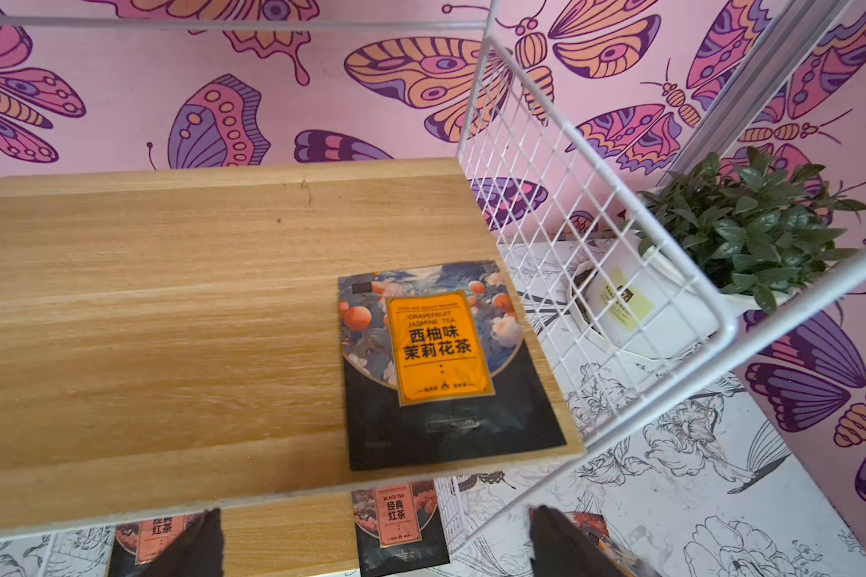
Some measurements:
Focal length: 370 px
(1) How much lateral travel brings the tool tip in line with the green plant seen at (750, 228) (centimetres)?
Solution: Maybe 32.2 centimetres to the right.
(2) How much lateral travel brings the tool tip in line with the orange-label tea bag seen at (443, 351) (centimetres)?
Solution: Maybe 2.6 centimetres to the right.
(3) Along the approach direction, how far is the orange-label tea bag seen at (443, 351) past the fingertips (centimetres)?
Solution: About 7.3 centimetres, forward only.
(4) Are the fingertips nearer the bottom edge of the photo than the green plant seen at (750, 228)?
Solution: Yes.
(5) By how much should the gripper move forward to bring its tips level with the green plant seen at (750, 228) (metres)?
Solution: The green plant seen at (750, 228): 0.263 metres.
